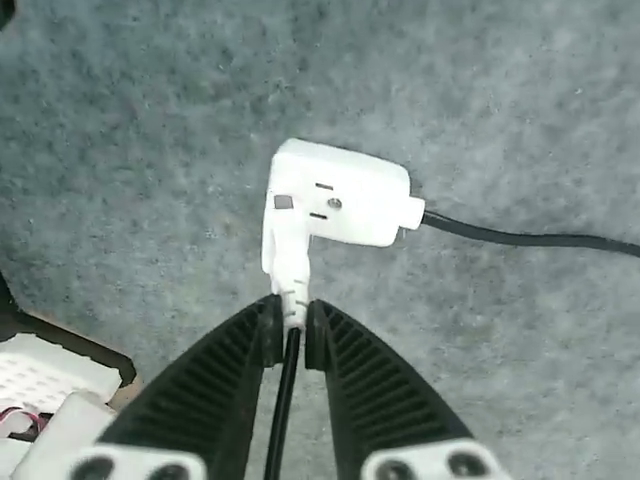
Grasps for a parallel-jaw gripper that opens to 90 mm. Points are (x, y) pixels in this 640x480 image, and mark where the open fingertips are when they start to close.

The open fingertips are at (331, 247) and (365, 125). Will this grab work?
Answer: Yes

